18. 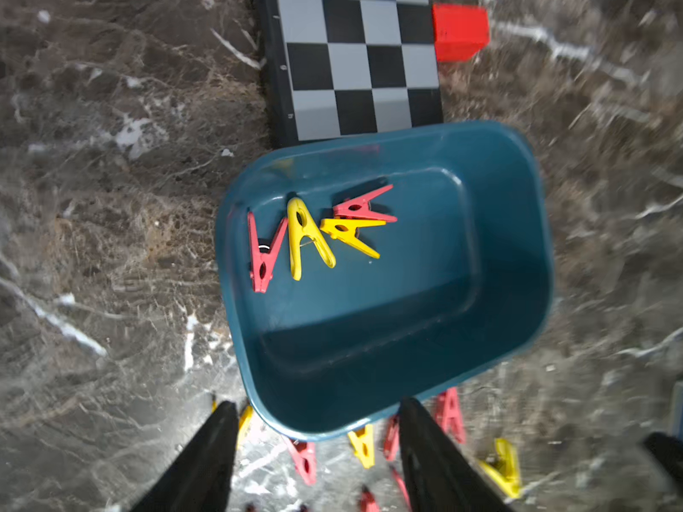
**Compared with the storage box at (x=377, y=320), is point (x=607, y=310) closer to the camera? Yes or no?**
no

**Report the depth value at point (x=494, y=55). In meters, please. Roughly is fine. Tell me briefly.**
The camera is 0.31m from point (x=494, y=55).

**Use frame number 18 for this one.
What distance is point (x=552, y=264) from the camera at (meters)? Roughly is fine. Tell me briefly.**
The camera is 0.24m from point (x=552, y=264).

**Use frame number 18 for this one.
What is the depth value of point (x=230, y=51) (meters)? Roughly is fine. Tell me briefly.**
Around 0.21m.

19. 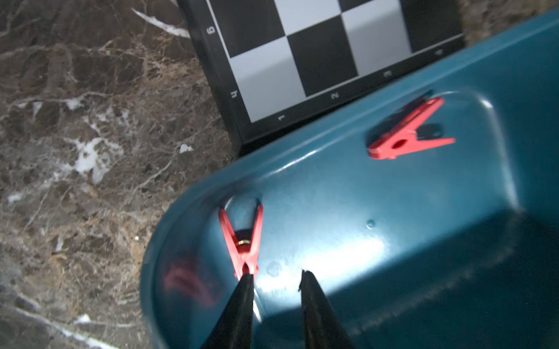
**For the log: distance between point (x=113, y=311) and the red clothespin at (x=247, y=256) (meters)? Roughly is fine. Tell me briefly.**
Somewhere around 0.11m.

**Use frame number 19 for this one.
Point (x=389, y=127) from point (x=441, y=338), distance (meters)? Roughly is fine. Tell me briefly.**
About 0.14m.

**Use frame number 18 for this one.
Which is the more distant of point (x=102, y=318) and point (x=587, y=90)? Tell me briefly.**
That would be point (x=587, y=90).

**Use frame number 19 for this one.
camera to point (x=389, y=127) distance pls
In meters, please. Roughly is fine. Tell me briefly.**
Close to 0.14m.

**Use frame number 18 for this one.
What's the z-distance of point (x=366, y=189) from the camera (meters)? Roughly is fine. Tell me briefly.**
Looks like 0.25m.

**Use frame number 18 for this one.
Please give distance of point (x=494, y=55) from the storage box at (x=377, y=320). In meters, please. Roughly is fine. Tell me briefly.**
It comes to 0.28m.

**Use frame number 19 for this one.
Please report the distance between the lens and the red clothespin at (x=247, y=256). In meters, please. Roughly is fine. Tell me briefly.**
The camera is 0.13m from the red clothespin at (x=247, y=256).

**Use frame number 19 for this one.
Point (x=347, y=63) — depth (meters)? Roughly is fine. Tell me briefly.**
Point (x=347, y=63) sits about 0.11m away.

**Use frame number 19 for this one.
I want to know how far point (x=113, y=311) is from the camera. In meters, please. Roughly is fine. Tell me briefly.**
Looks like 0.15m.

